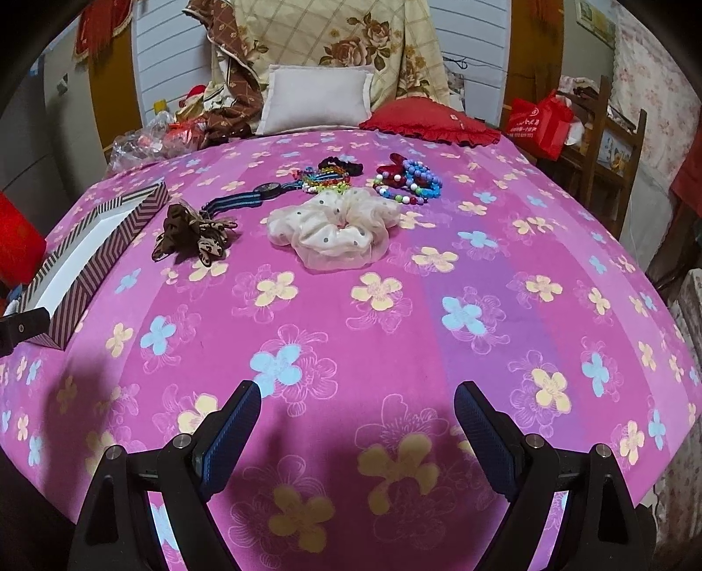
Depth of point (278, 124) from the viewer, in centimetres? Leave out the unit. 77.0
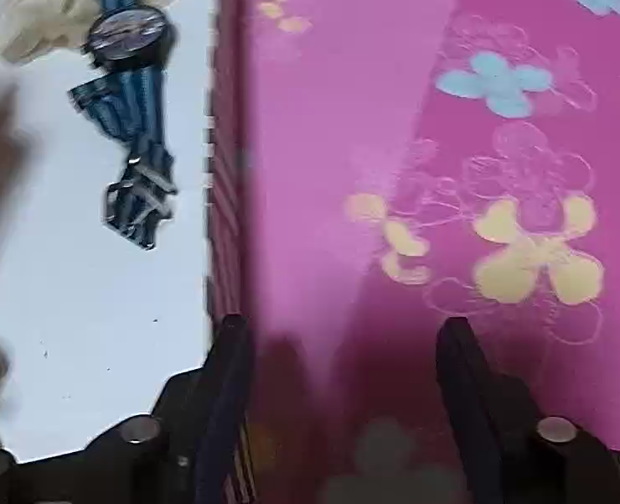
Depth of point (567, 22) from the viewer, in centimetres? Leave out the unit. 19.6
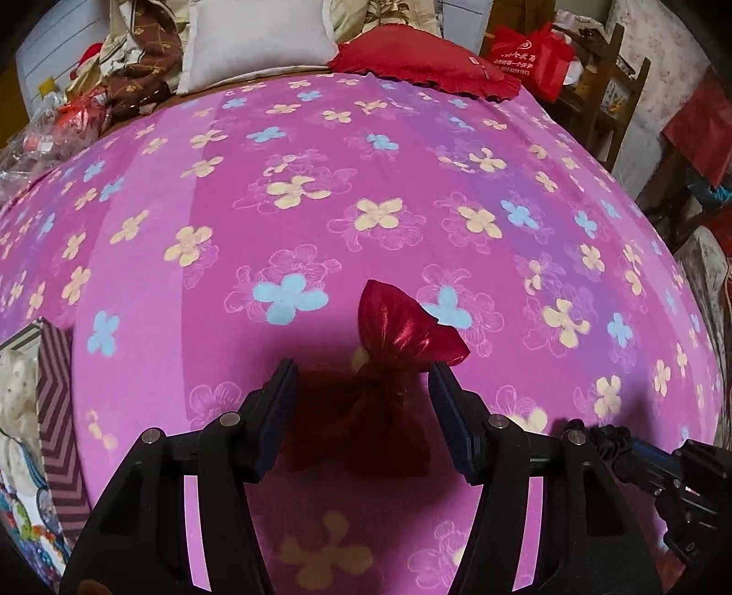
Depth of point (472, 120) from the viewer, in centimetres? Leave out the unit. 33.8
